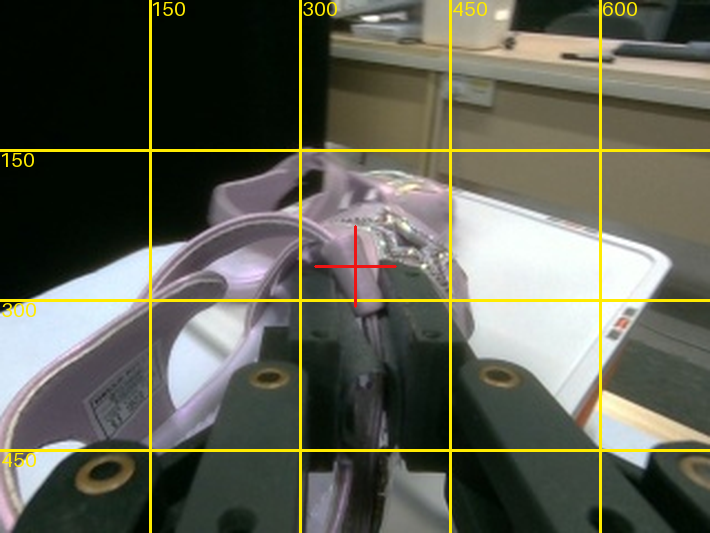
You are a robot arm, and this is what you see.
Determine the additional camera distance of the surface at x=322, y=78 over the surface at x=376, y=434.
135.7 cm
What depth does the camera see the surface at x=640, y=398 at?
141.0 cm
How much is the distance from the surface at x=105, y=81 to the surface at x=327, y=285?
109.0 cm
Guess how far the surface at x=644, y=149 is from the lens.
144.9 cm
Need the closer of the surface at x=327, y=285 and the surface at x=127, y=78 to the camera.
The surface at x=327, y=285
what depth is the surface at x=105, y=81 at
97.4 cm
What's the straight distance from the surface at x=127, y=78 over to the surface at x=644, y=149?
139.2 cm
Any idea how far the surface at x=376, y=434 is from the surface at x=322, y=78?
148.5 cm
